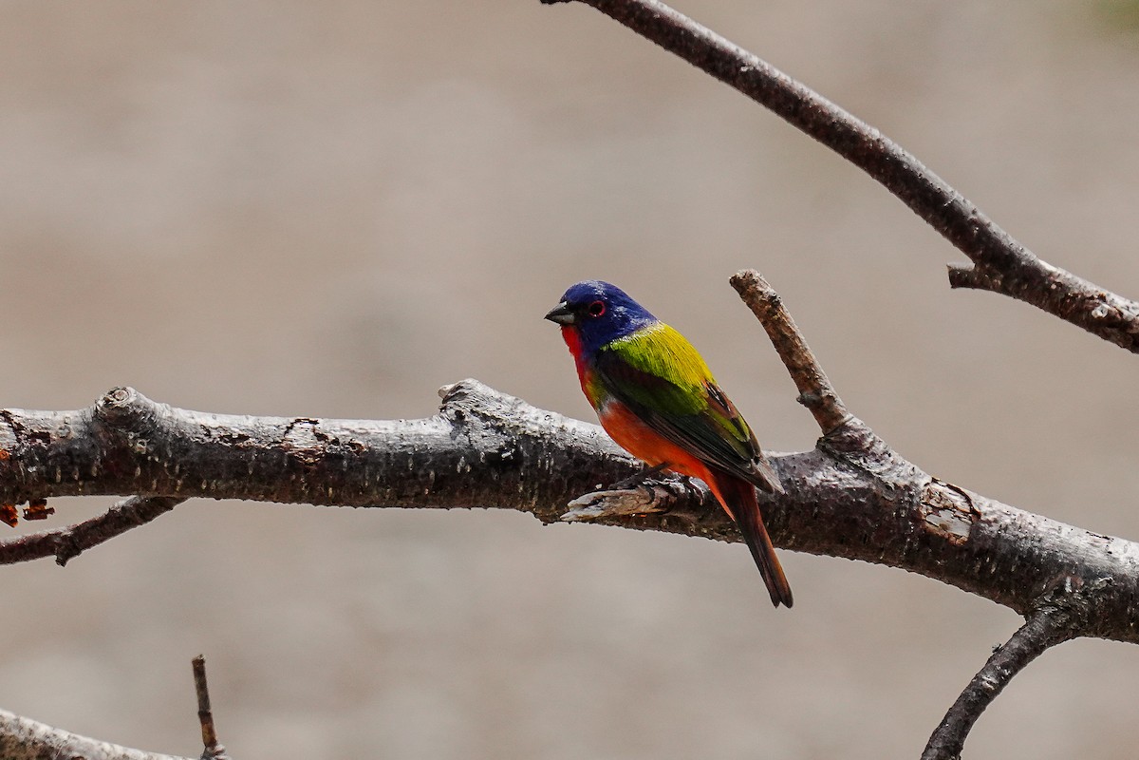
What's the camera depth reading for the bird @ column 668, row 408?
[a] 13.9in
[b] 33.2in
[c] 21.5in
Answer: c
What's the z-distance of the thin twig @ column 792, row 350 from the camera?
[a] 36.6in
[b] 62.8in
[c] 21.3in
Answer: c
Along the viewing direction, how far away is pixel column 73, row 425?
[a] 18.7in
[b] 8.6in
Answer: a
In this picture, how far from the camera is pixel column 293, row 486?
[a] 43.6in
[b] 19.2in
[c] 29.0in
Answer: b
